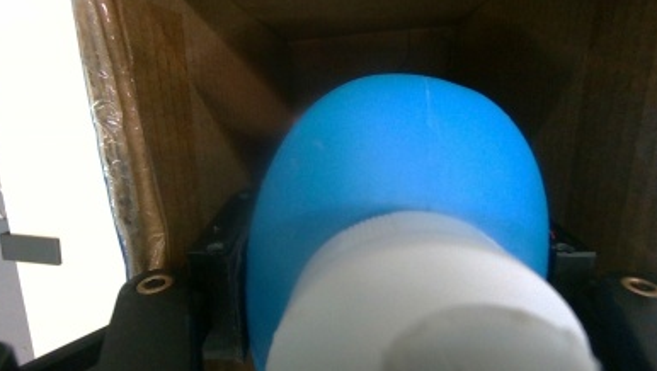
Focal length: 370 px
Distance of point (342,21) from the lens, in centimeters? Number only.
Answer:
16.9
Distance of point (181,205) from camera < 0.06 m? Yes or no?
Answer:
no
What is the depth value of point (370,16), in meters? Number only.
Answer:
0.164
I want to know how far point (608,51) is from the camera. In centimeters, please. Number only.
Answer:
7.5
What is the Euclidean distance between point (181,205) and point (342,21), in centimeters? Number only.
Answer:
12.8
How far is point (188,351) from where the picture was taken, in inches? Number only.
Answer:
2.2
